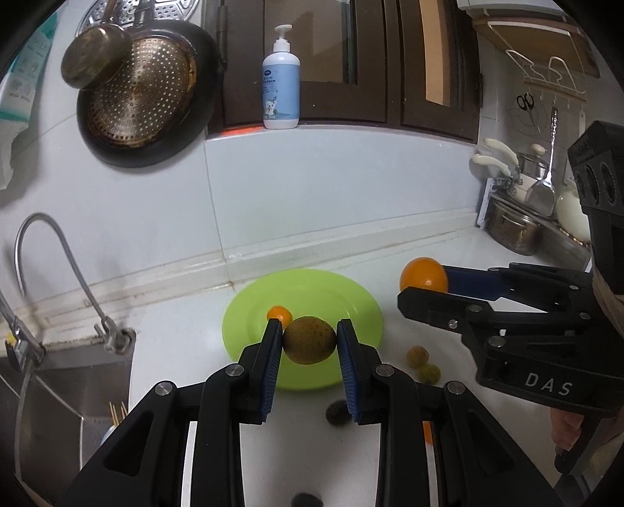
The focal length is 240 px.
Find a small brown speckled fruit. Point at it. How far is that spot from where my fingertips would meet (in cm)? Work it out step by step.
Where the fingertips would meet: pixel (308, 327), depth ≈ 13.1 cm
Small brown speckled fruit: pixel (308, 342), depth ≈ 10.6 cm
Ahead = object depth − fingertip depth = 10.6 − 13.1 = -2.5 cm
Right of the fingertips ≈ 0.0 cm
Down from the fingertips ≈ 0.1 cm
Straight-line distance = √(ahead² + right² + down²) = √((-2.5)² + 0.0² + 0.1²) = 2.5 cm
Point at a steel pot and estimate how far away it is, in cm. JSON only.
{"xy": [514, 229], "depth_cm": 47.3}
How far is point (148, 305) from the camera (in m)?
0.361
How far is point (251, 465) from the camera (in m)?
0.170
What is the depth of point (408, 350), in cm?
28.9
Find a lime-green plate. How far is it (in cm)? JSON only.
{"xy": [328, 296], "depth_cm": 37.1}
